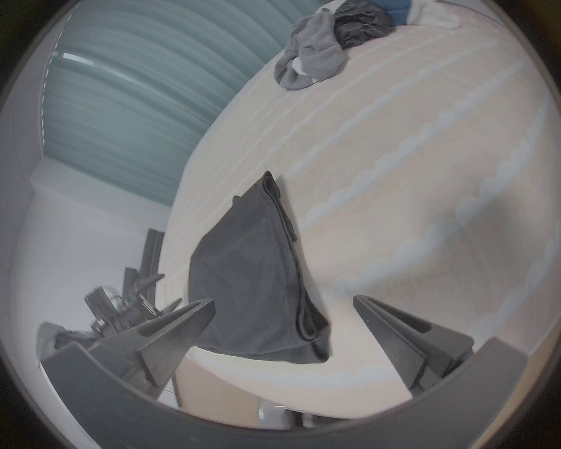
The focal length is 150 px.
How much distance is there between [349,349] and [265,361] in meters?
0.10

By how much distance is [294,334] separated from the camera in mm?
106

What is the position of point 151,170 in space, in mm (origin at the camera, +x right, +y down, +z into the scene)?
(-1691, -719, 1552)

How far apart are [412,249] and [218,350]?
0.28 m

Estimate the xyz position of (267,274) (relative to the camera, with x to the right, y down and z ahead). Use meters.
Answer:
(-0.013, 0.053, 0.159)

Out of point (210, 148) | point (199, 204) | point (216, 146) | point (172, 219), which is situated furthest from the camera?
point (172, 219)

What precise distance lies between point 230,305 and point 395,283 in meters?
0.19

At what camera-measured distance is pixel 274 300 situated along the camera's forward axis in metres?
0.14

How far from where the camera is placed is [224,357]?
181 mm

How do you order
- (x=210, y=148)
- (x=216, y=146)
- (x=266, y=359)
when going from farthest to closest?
(x=210, y=148), (x=216, y=146), (x=266, y=359)

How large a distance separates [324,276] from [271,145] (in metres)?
0.23

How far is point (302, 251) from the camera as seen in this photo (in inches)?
6.00

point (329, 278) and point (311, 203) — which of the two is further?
point (311, 203)

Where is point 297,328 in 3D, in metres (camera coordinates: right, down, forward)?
(0.014, 0.084, 0.108)

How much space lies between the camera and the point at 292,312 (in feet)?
0.39

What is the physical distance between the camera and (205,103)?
1104 mm

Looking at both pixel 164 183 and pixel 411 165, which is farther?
pixel 164 183

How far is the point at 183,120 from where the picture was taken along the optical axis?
3.887 feet

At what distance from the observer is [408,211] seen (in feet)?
0.31

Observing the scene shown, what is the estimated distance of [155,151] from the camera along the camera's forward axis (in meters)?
1.36

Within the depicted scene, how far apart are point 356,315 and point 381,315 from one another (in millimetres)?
48

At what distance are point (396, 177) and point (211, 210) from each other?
370 millimetres

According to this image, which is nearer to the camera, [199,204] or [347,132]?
[347,132]
